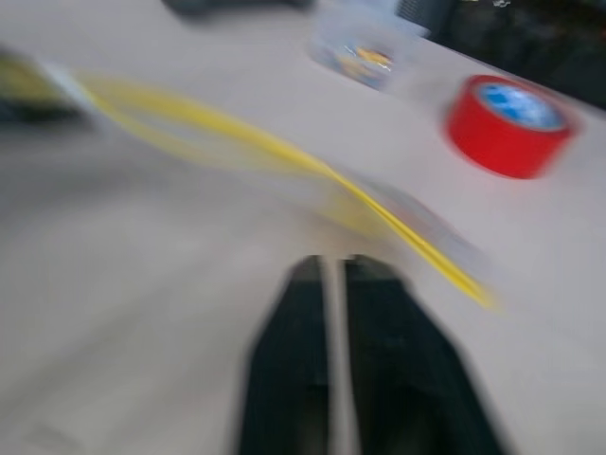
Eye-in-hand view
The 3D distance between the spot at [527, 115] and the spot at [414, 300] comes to 35.5 centimeters.
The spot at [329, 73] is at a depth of 40.9 centimeters.
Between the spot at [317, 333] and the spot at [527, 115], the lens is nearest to the spot at [317, 333].
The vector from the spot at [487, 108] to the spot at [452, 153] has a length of 4.8 centimeters.
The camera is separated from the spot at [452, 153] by 35.0 centimeters.
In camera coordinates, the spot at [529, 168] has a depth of 33.7 centimeters.
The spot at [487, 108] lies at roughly 33.2 centimeters from the camera.
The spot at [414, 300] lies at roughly 7.3 centimeters from the camera.
